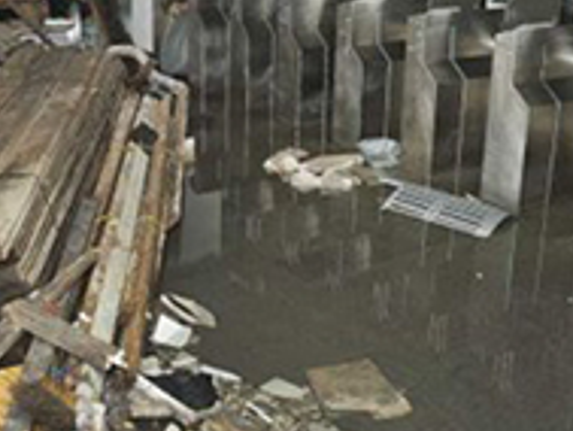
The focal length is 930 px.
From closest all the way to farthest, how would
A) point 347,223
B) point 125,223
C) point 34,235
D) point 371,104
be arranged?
1. point 34,235
2. point 125,223
3. point 347,223
4. point 371,104

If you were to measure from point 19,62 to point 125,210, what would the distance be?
2606 mm

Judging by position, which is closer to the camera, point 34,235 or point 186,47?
point 34,235

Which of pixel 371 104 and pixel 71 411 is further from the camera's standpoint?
pixel 371 104

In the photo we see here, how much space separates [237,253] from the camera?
4.93 m

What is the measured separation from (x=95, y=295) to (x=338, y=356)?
1.03 metres

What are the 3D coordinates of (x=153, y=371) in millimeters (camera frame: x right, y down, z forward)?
(-529, 611, 3609)

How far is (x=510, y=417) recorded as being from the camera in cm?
355

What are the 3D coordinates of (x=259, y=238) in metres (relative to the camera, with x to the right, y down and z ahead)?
(-0.16, 0.12, 5.16)

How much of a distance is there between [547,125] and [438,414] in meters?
2.57

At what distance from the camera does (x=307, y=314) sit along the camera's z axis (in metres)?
4.27

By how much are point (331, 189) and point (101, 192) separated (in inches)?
70.8

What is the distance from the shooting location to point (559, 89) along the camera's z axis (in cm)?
568

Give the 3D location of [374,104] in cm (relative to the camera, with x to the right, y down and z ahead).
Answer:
(62, -81, 689)

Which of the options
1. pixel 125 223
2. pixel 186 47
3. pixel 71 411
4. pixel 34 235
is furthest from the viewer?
pixel 186 47

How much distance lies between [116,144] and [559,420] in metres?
2.98

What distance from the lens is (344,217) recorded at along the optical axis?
5548 millimetres

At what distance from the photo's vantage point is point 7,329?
131 inches

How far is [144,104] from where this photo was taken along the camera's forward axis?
21.5 feet

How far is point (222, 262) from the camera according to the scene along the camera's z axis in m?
4.79

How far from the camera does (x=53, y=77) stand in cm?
603

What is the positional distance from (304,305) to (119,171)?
56.3 inches

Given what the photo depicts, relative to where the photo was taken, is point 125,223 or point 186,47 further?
point 186,47
